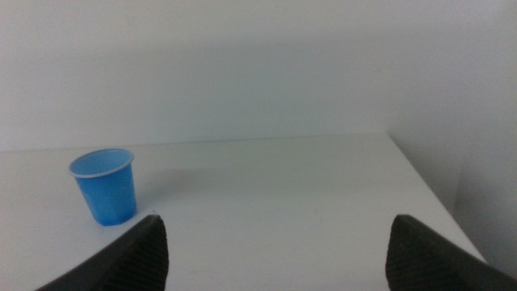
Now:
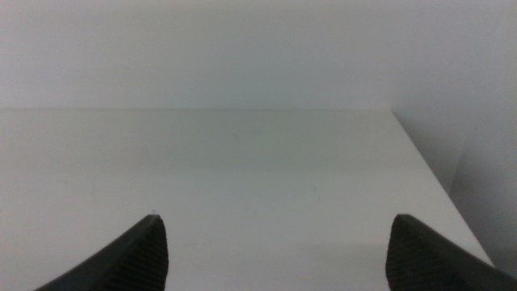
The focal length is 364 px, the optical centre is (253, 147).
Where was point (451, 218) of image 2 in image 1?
[452, 231]
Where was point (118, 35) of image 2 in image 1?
[121, 75]
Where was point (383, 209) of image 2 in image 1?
[384, 226]
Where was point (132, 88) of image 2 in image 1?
[136, 124]
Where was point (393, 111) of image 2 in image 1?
[389, 133]
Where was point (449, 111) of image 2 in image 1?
[443, 131]
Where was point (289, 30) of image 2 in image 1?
[283, 61]
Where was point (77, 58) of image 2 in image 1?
[82, 98]
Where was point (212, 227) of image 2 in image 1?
[216, 251]
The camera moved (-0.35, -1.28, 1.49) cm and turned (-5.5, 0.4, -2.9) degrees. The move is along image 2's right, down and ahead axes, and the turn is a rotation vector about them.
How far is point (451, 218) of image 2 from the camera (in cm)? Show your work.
In image 1: (452, 231)
Lens distortion: small
Corrected for the turn = (452, 231) rotated by (5.5, -0.4, 2.9) degrees = (442, 204)
Disparity in y = 204 - 218 = -14 px
Pixels from centre = 204 - 147 = 57 px
Depth = (focal length · move down - pixels from centre · move ahead) / disparity = (364 · (-1.28) - 57 · 1.49) / (-14) = (-465.92 - 84.93) / (-14) = -550.85 / (-14) = 39.3 cm
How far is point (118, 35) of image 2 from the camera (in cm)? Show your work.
In image 1: (121, 75)
Lens distortion: small
Corrected for the turn = (121, 75) rotated by (5.5, -0.4, 2.9) degrees = (120, 31)
Disparity in y = 31 - 35 = -4 px, too small to triangulate
Estimated depth ≈ 58.1 cm
